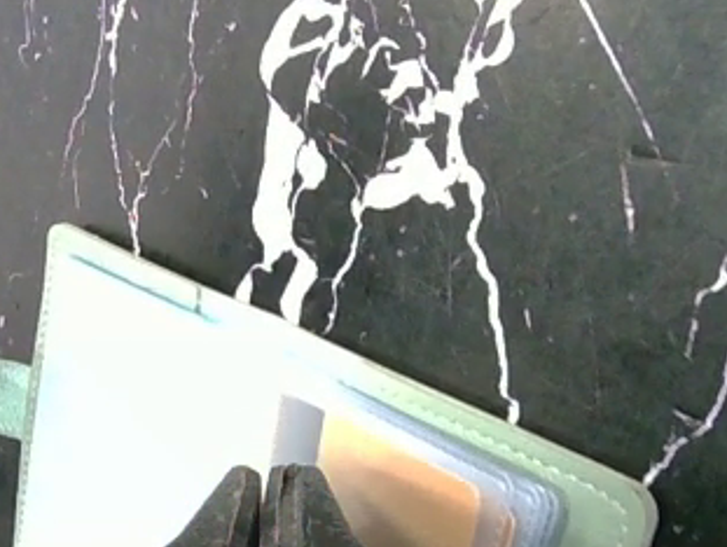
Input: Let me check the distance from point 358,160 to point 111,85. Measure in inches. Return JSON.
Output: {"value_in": 3.1}
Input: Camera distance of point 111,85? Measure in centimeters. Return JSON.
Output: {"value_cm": 21.6}
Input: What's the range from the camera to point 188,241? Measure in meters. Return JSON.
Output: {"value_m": 0.199}
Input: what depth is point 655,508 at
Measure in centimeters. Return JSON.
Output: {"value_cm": 13.3}
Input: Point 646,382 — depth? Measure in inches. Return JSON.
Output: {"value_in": 5.3}
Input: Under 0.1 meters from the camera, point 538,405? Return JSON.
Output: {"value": false}
